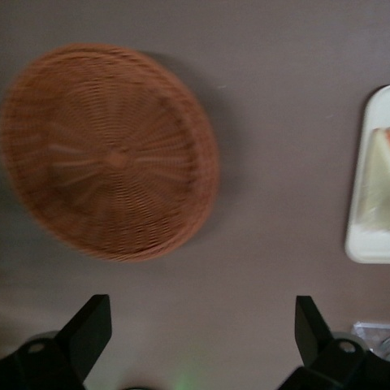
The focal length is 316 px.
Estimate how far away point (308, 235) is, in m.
0.497
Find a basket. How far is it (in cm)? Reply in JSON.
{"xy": [109, 150], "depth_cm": 45.0}
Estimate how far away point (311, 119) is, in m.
0.428
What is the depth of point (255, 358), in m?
0.608
